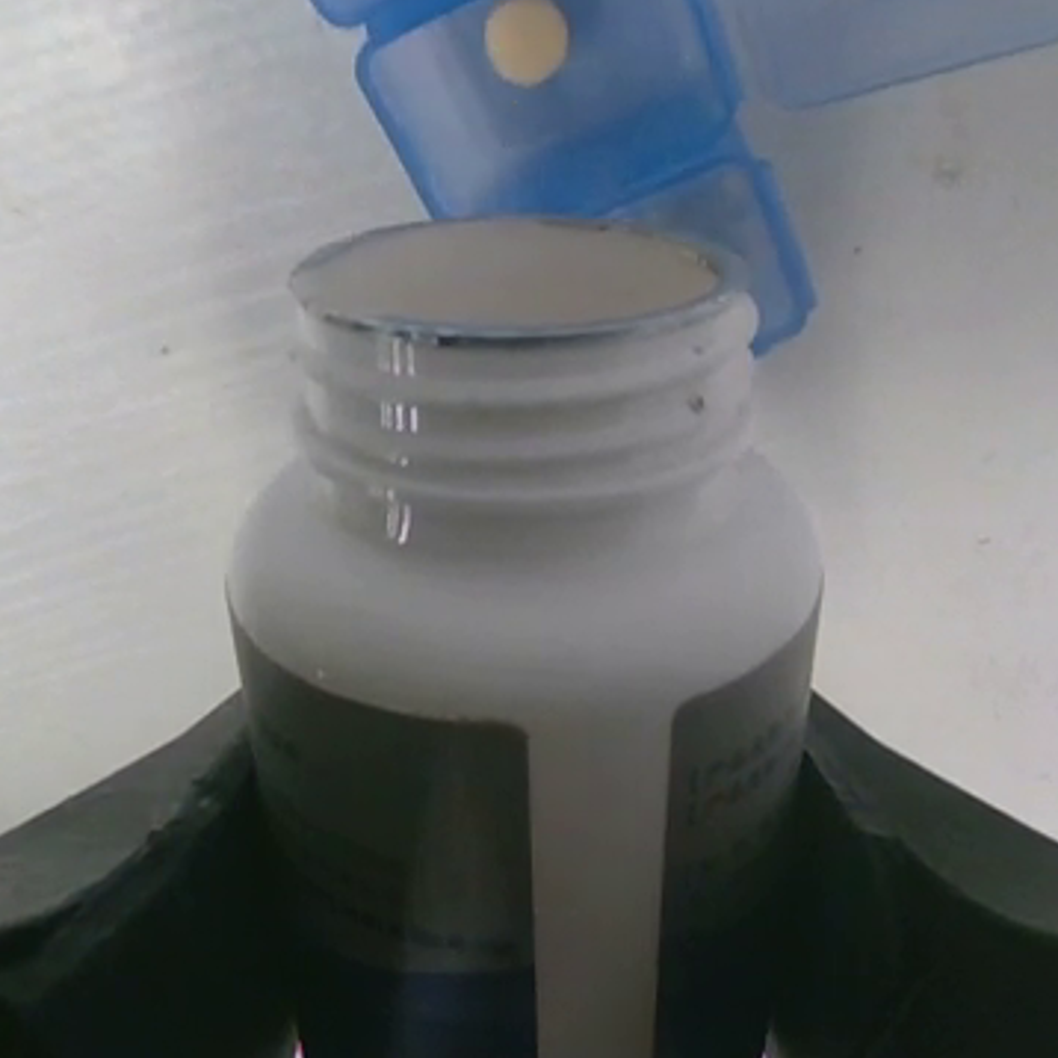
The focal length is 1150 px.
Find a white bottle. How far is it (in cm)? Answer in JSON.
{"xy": [524, 586], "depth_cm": 8.1}
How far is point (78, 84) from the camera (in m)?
0.15
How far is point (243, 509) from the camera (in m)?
0.19
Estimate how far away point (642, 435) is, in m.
0.08
